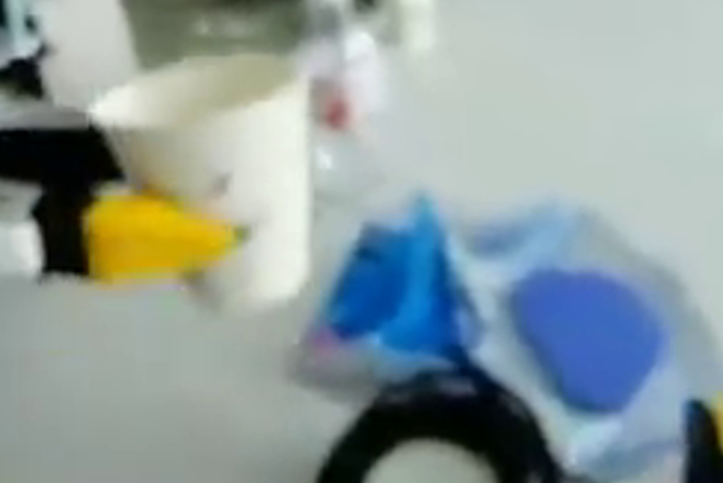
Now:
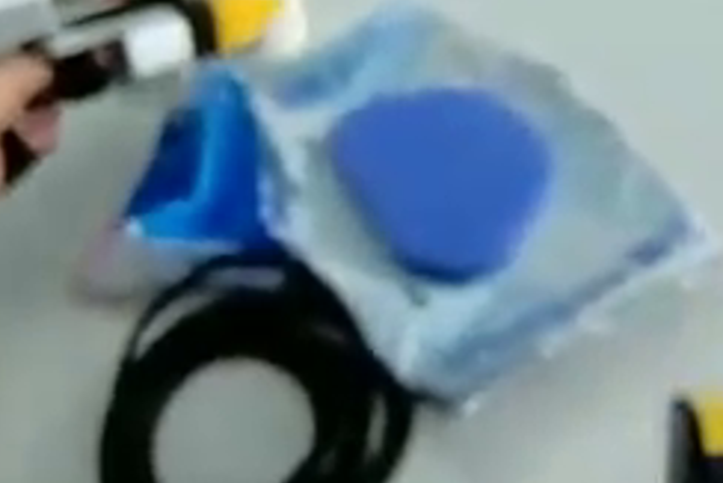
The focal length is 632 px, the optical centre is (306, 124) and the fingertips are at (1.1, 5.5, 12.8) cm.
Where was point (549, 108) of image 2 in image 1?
[666, 303]
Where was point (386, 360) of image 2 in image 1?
[556, 457]
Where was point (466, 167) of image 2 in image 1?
[607, 336]
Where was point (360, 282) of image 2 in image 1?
[537, 401]
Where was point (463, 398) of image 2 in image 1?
out of view
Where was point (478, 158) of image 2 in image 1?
[615, 331]
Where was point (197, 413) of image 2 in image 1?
[404, 474]
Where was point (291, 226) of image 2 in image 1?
[483, 352]
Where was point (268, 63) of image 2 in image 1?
[456, 217]
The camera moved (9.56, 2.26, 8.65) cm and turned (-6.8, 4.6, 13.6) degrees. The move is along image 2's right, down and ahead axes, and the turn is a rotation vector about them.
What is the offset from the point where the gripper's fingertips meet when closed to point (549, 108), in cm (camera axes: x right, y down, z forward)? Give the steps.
Same point in image 1: (666, 303)
Lens distortion: too large to triangulate
Depth ≈ 23.9 cm
Right of the camera ≈ 9.7 cm
Down from the camera ≈ -0.6 cm
Offset = (right, down, depth) - fingertips = (9.7, -0.6, 23.9) - (1.1, 5.5, 12.8) = (8.6, -6.1, 11.1) cm
Between the fingers? no
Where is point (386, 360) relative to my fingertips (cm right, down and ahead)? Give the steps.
Same point in image 1: (556, 457)
Lens distortion: too large to triangulate
Depth ≈ 16.9 cm
Right of the camera ≈ 2.3 cm
Down from the camera ≈ 6.7 cm
Offset = (right, down, depth) - fingertips = (2.3, 6.7, 16.9) - (1.1, 5.5, 12.8) = (1.2, 1.2, 4.1) cm
Between the fingers? no
